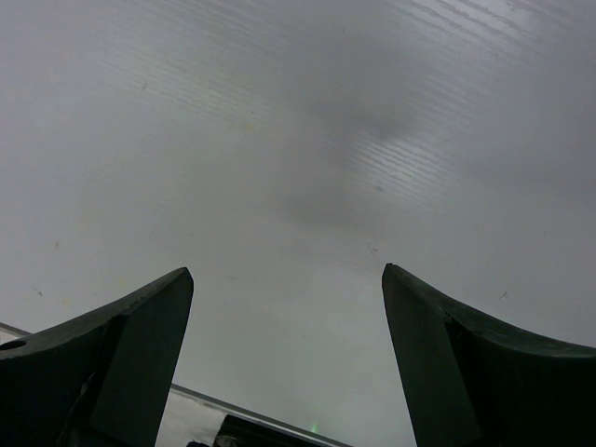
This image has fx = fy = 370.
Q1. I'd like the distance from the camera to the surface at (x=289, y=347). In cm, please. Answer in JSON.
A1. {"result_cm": 30.5}

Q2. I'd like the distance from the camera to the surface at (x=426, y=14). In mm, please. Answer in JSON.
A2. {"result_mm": 161}

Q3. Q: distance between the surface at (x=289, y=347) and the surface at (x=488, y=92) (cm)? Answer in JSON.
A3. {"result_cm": 23.2}

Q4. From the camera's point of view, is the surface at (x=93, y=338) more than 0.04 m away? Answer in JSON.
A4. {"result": true}

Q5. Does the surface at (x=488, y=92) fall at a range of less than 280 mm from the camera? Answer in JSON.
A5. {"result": true}

